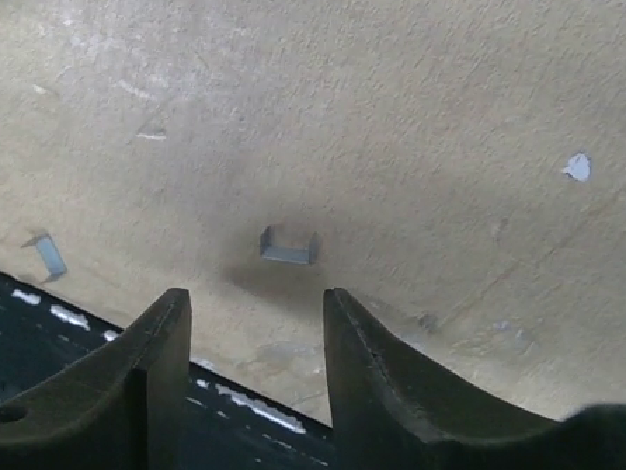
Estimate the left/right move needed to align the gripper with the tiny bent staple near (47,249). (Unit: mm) left by 62mm
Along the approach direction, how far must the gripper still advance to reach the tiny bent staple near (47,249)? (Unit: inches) 1.1in
